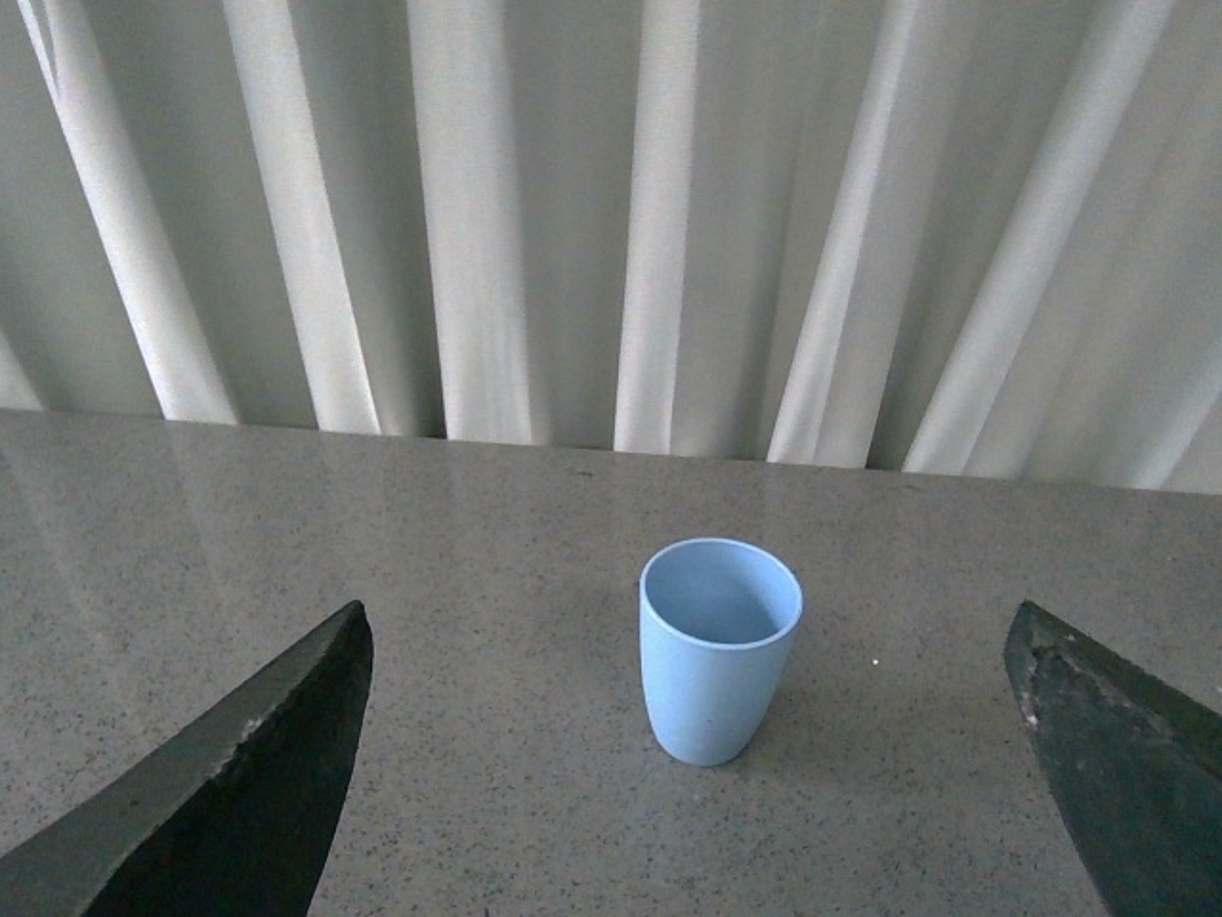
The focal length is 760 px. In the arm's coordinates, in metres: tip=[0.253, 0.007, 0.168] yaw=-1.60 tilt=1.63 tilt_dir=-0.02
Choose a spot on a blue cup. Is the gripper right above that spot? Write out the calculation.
Blue cup: at (716, 648)
Spot straight below the gripper: below the image
Offset right in the image ~ 0.042 m
Offset up in the image ~ 0.182 m
Image right, in the arm's axes = (cos(yaw), sin(yaw)) = (cos(-1.60), sin(-1.60)) = (-0.029, -1.000)
Image up, in the arm's axes = (-sin(yaw), cos(yaw)) = (1.000, -0.029)
Move = offset right * image right + offset up * image up = 0.042 * (-0.029, -1.000) + 0.182 * (1.000, -0.029) = (0.181, -0.047) m
New position = tip + move = (0.253, 0.007) + (0.181, -0.047) = (0.434, -0.040) m
Length of the move = sqrt(0.181**2 + (-0.047)**2) = 0.187 m
Lined up (within 0.02 m)? 0.187 >= 0.02, so no
